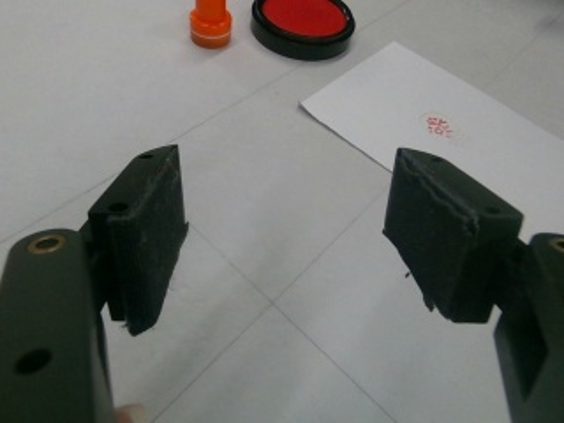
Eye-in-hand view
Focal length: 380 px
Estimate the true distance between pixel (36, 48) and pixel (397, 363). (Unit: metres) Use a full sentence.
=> The distance from pixel (36, 48) to pixel (397, 363) is 0.24 metres.
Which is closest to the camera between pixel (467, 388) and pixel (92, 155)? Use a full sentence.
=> Pixel (467, 388) and pixel (92, 155) differ in depth, and the closer of them is pixel (467, 388).
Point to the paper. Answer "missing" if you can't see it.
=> (506, 168)
